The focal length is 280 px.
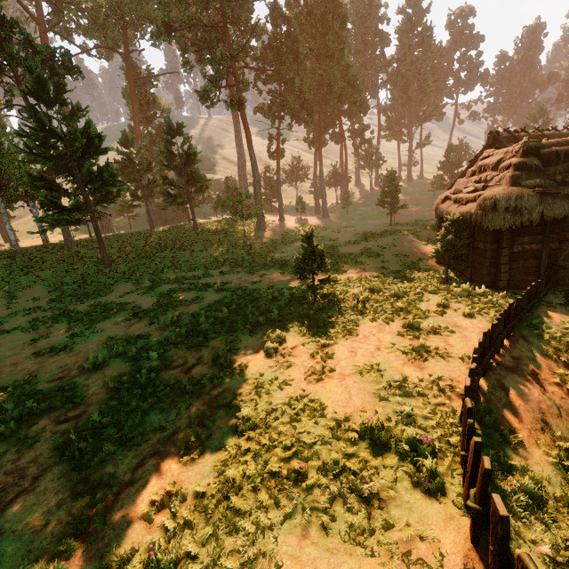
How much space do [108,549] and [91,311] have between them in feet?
48.3

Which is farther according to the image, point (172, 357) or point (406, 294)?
point (406, 294)

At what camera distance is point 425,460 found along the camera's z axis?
189 inches

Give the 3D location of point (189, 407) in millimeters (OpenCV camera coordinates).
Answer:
(-2501, 3253, 7516)

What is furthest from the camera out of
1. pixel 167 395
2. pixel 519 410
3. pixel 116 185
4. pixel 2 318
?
pixel 116 185

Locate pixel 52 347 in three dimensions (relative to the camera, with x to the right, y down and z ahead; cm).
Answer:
(-979, 265, 1202)

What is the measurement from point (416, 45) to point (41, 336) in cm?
6902

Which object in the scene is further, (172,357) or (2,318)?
(2,318)

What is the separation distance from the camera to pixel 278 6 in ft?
106

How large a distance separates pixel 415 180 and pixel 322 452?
68.2m

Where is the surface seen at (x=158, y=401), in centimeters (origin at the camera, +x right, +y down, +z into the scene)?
(-350, 326, 793)

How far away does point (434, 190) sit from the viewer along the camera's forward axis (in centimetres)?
4988

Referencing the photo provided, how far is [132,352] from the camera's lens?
1060 cm

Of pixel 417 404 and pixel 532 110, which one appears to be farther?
pixel 532 110

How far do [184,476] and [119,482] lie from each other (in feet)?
4.35

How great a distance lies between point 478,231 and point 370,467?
13325 mm

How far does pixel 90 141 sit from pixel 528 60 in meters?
87.1

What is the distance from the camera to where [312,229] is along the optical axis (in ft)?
40.7

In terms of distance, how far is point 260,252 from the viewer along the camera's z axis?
2730 cm

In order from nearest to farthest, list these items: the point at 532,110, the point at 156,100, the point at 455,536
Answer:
the point at 455,536
the point at 156,100
the point at 532,110

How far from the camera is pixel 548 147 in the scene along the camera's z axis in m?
12.4

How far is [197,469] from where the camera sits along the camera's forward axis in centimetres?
561

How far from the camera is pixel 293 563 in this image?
377cm
